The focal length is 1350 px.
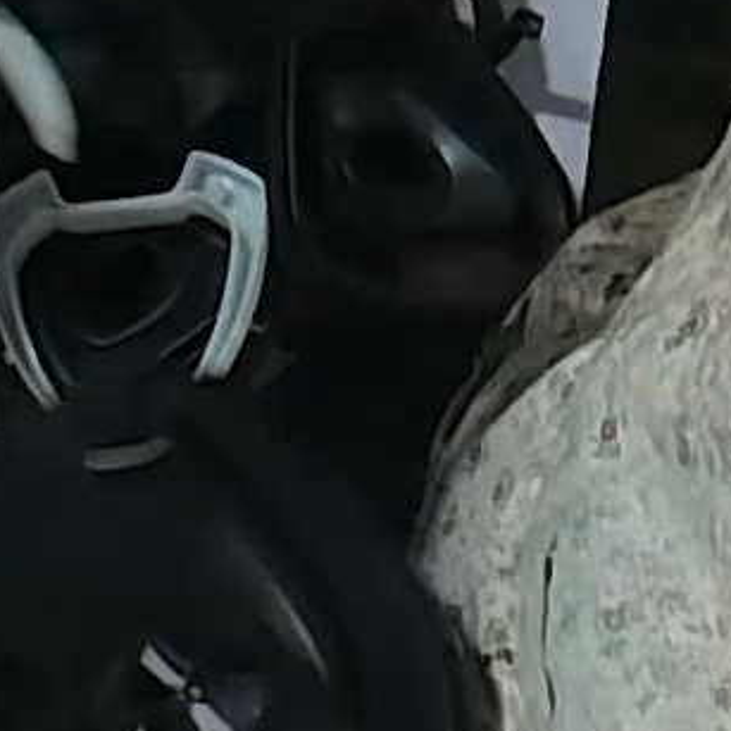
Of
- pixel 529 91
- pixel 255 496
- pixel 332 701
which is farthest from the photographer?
pixel 529 91

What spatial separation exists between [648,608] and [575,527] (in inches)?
1.28

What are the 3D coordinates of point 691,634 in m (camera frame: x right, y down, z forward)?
(0.062, 0.052, 0.269)

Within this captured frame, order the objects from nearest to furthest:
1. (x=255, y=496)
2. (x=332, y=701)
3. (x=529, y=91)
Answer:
(x=332, y=701) → (x=255, y=496) → (x=529, y=91)

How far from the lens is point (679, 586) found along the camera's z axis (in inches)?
10.93

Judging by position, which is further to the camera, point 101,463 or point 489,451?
point 101,463

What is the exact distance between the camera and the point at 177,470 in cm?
49.0

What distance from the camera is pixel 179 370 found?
500mm

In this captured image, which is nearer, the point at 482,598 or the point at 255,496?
the point at 482,598

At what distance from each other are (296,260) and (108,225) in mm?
78

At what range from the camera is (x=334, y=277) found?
50.3cm

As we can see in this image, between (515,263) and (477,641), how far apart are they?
7.73 inches

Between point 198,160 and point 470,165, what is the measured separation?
0.110m

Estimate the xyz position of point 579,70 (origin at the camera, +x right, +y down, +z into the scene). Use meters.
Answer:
(0.098, -0.137, 0.640)

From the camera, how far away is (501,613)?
1.178 ft

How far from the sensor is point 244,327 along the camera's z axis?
1.612 feet

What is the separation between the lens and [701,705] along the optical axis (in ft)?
0.845

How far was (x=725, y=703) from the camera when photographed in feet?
0.838

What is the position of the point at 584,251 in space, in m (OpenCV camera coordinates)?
(0.068, -0.036, 0.432)

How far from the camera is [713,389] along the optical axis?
254 mm

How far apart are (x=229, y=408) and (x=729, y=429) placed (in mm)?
272

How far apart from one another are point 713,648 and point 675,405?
0.152 ft
